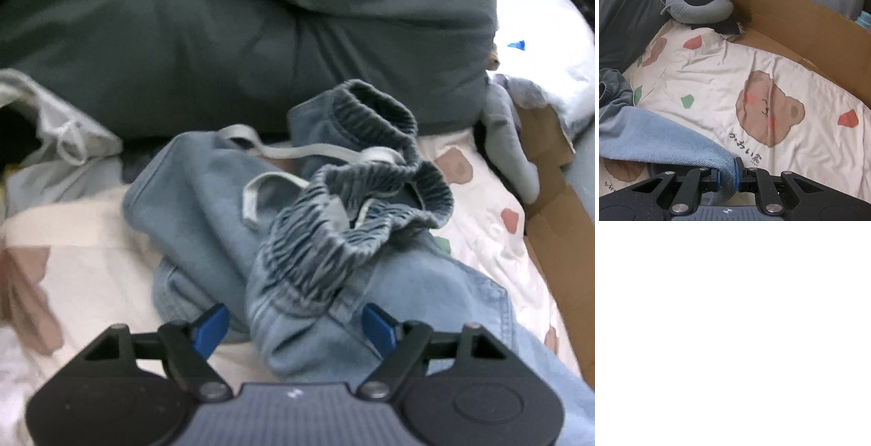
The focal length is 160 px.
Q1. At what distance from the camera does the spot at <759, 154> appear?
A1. 35.8 cm.

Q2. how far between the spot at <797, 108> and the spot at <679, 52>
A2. About 46.1 cm.

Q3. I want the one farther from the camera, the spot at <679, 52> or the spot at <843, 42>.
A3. The spot at <679, 52> is the farther one.

